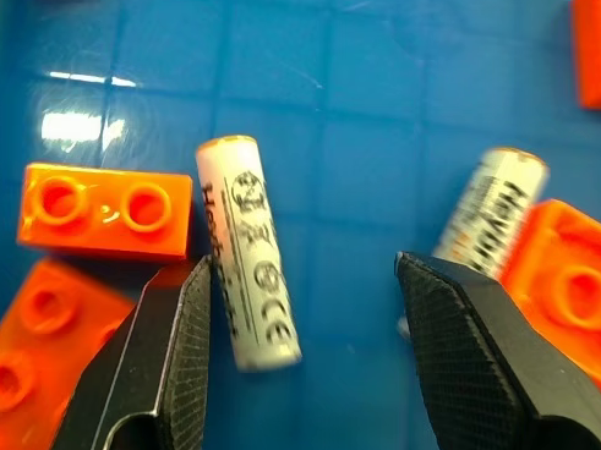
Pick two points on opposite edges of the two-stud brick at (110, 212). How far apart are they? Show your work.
Real size ~ 3.2 cm
Opposite edges: (21, 205), (189, 219)
Size in pixels = sqrt((189 - 21)**2 + (219 - 205)**2) = 169 px
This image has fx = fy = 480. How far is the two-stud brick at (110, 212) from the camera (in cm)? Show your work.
Depth = focal length * real size / size in pixels = 480 * 3.2 / 169 = 9.1 cm
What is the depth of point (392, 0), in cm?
13.1
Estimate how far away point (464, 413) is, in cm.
7.2
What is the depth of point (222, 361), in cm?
11.1
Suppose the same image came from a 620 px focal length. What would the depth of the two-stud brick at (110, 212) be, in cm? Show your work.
Depth = focal length * real size / size in pixels = 620 * 3.2 / 169 = 11.7 cm
